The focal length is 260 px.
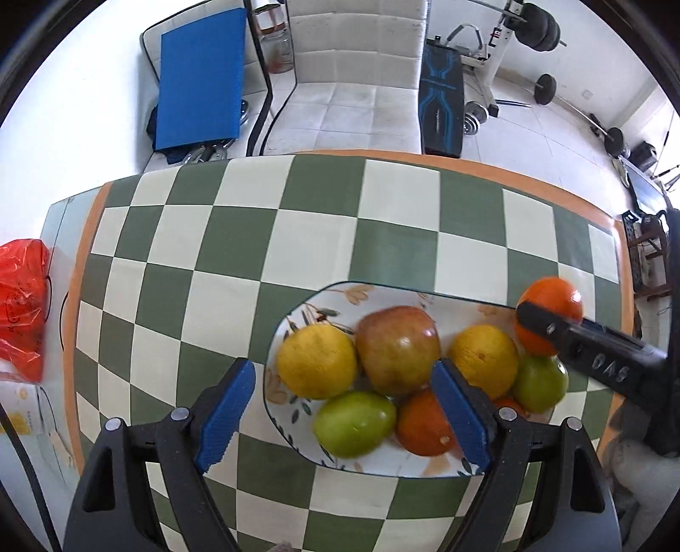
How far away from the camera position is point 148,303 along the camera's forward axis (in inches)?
9.44

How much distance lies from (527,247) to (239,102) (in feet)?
2.50

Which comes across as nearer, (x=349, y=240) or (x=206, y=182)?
(x=349, y=240)

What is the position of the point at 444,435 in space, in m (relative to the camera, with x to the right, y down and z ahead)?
(0.071, 0.102, 0.151)

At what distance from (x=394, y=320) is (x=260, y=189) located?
198 mm

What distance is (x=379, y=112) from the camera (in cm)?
62.6

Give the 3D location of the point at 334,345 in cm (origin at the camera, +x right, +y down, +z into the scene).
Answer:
(-0.5, 3.7, 16.9)

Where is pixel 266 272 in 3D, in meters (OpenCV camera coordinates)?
(-0.071, -0.015, 0.239)

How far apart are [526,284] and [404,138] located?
54.7 centimetres

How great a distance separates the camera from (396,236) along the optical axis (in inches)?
9.41

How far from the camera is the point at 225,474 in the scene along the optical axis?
20.3 cm

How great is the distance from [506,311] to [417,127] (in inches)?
24.81

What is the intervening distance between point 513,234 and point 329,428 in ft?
0.85

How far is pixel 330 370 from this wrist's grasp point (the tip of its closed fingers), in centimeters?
3.9

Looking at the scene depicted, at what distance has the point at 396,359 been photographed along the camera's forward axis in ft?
0.51

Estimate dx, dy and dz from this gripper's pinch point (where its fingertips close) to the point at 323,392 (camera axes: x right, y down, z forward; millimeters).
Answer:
(-12, 36, 37)

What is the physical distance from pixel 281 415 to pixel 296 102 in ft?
2.71

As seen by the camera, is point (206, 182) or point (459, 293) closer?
point (459, 293)

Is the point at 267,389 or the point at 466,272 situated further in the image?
the point at 466,272

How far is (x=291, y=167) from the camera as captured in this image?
258 mm

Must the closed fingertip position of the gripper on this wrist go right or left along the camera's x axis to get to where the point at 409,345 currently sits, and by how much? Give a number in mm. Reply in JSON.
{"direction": "right", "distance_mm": 42}

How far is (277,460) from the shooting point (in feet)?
0.68

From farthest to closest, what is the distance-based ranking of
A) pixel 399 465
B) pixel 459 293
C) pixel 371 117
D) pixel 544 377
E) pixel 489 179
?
pixel 371 117 → pixel 489 179 → pixel 459 293 → pixel 399 465 → pixel 544 377

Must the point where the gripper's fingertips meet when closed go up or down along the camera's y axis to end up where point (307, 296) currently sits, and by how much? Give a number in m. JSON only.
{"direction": "up", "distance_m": 0.028}

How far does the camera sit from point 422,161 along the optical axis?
26.1 cm

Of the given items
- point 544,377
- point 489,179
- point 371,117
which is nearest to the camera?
point 544,377

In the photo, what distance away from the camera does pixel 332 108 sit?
25.10 inches
